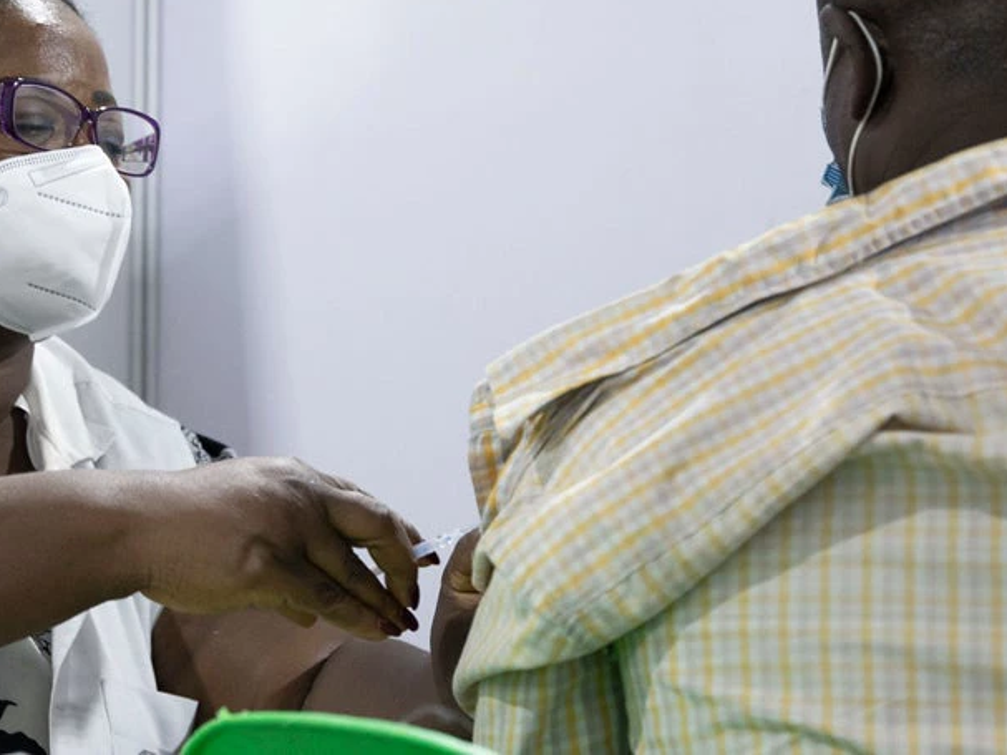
I'd like to know which is nearer the camera: the eyeglasses with purple frames at pixel (48, 123) or the mask ear loop at pixel (871, 98).
Answer: the mask ear loop
How far is the white n95 face mask at pixel (35, 238) from where the picture was taken?
Answer: 1.56 m
